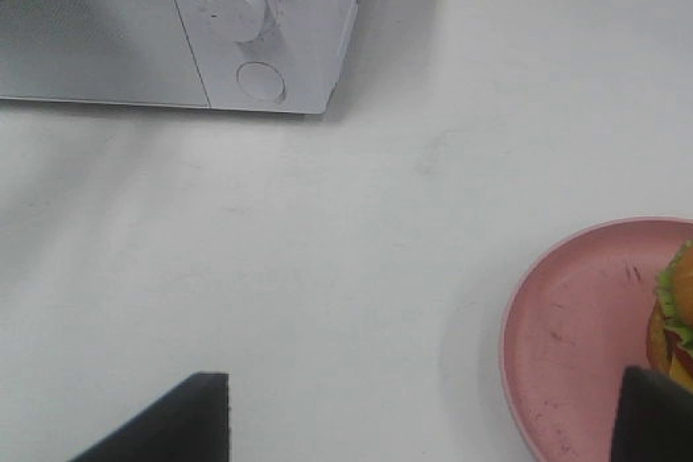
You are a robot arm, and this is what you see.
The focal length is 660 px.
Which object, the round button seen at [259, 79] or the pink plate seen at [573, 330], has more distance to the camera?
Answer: The round button
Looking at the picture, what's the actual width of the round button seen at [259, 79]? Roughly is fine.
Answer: 0.03 metres
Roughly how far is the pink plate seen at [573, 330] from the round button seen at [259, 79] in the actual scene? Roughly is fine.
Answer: 0.29 metres
